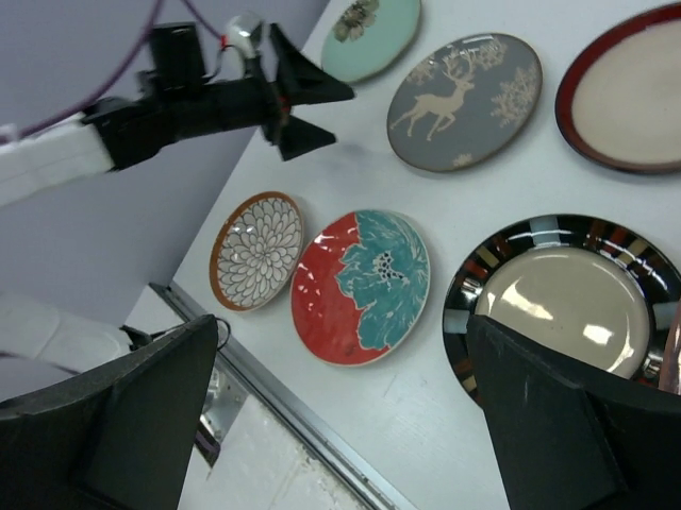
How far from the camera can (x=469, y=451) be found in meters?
0.42

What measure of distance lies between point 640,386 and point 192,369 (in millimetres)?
112

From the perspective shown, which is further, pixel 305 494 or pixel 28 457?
pixel 305 494

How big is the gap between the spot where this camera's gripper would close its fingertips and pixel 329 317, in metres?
0.42

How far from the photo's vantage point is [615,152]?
1.430 feet

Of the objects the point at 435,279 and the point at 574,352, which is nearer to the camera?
the point at 574,352

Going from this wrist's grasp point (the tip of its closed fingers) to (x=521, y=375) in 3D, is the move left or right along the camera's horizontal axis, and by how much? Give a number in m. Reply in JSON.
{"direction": "right", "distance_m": 0.045}

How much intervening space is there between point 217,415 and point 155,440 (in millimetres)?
584

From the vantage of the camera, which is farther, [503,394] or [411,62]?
[411,62]

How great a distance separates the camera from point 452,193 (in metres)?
0.54

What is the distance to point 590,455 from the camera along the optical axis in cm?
7.5

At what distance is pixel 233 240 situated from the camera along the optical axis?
2.377 ft

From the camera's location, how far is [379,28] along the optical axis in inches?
28.44

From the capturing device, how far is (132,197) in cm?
77.2

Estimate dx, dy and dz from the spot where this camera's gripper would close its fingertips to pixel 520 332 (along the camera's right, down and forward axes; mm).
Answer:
(185, 54, 285)

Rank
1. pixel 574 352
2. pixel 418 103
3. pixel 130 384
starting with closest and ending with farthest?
pixel 130 384
pixel 574 352
pixel 418 103

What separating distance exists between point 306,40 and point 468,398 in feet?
2.60

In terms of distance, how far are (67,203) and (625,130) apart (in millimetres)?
814

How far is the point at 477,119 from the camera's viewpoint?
0.55 metres

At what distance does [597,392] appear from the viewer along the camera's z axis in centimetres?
7.6

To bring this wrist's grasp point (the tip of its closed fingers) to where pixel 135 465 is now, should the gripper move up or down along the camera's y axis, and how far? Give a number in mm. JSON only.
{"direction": "down", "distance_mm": 22}

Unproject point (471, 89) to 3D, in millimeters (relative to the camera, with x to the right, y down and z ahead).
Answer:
(174, -232, 572)

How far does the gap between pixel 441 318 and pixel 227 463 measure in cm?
37.1

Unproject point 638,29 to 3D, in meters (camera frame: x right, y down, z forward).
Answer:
(0.327, -0.255, 0.462)

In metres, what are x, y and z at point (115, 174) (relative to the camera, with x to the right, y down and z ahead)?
(-0.409, -0.148, 0.738)

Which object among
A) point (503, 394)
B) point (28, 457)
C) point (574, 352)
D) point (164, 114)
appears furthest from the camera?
point (164, 114)

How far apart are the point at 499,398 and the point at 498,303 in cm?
36.1
